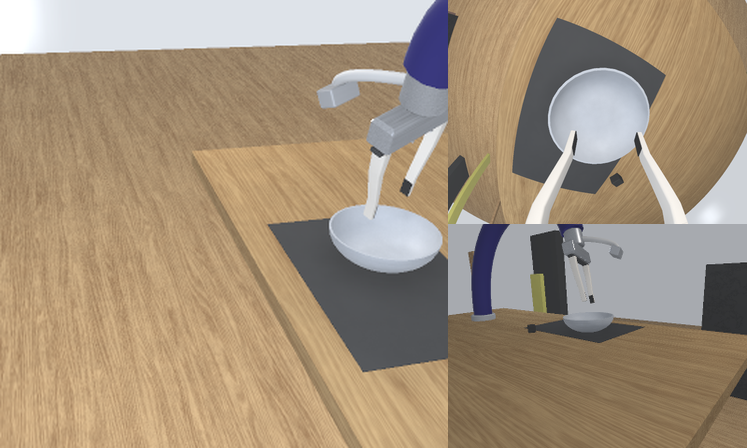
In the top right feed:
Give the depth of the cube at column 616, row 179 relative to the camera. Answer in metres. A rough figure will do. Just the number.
0.26
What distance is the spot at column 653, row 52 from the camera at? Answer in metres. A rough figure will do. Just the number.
0.20
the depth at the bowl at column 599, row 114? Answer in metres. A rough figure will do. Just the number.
0.21
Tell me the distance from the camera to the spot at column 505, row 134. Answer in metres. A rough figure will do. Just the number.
0.20
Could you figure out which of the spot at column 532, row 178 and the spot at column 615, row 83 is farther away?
spot at column 532, row 178
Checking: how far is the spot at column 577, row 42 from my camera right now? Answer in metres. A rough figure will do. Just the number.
0.17
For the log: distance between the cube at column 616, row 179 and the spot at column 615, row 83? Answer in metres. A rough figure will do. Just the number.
0.20
